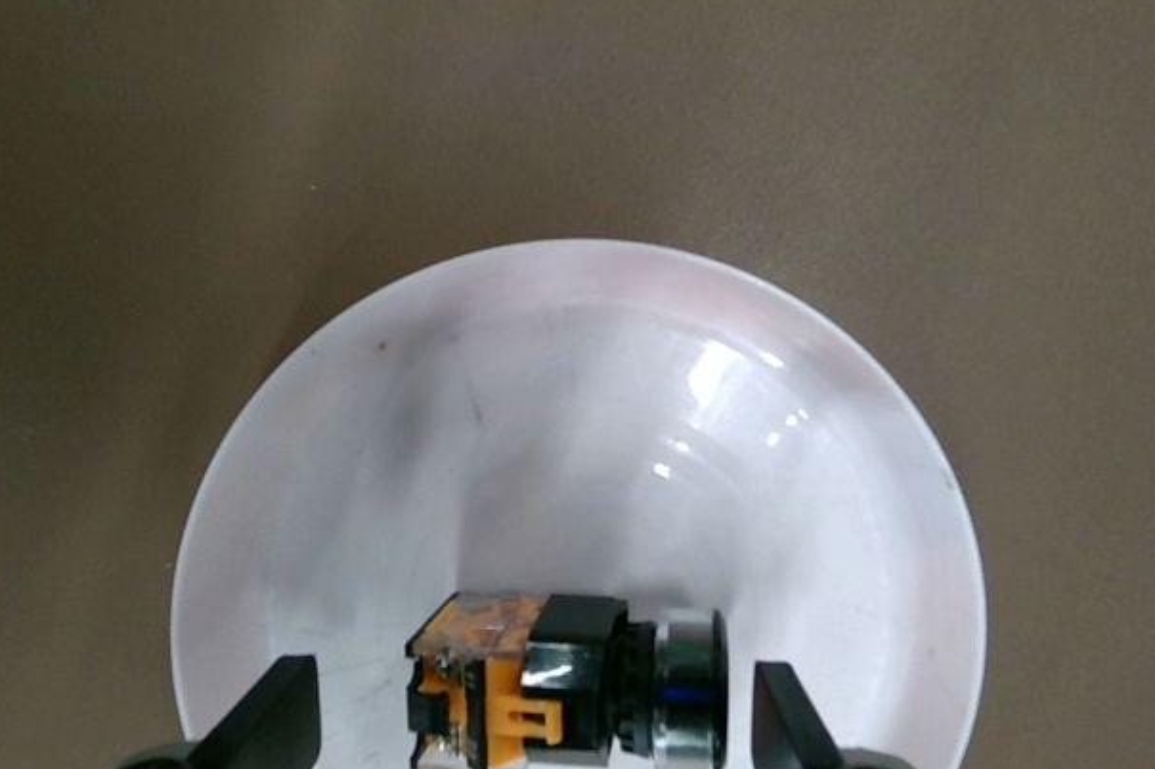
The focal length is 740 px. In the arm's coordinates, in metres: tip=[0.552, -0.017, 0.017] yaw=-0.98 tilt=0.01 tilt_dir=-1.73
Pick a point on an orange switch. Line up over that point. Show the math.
Orange switch: pixel (551, 697)
Going straight down, the gripper lands at: (543, 679)
Offset right in the picture: about 0.003 m
Offset up in the picture: about 0.004 m
Picture right, in the arm's axes = (cos(yaw), sin(yaw)) = (cos(-0.98), sin(-0.98)) = (0.557, -0.830)
Picture up, in the arm's axes = (-sin(yaw), cos(yaw)) = (0.830, 0.557)
Move = offset right * picture right + offset up * picture up = 0.003 * (0.557, -0.830) + 0.004 * (0.830, 0.557) = (0.005, 0.000) m
Target = tip + move = (0.552, -0.017) + (0.005, 0.000) = (0.557, -0.017) m
Distance to move = sqrt(0.005^2 + 0.000^2) = 0.005 m
Lined up to begin with (within 0.02 m)? 0.005 < 0.02, so yes
